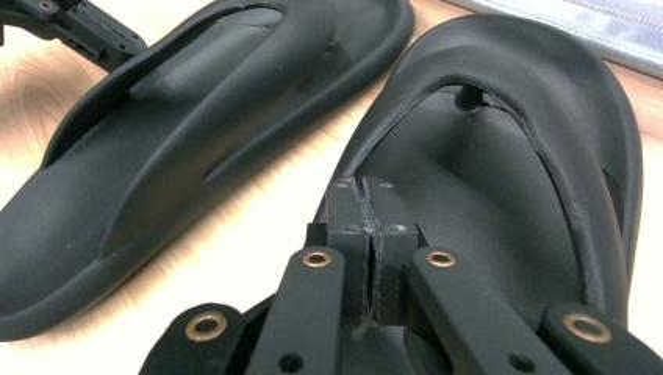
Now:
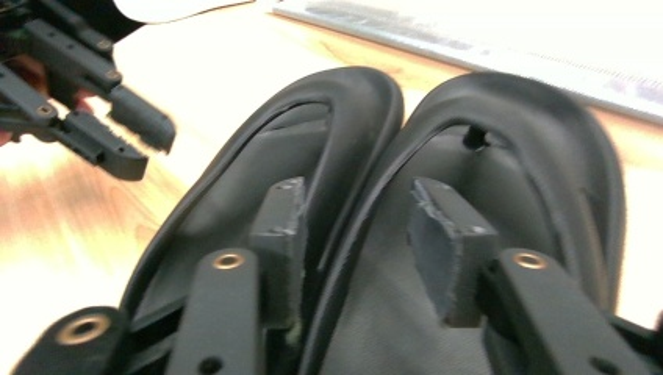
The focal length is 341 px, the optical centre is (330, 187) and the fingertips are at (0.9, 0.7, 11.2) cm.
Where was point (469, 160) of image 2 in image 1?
[462, 123]
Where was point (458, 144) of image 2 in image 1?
[450, 104]
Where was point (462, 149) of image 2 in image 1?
[454, 110]
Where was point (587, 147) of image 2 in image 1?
[600, 110]
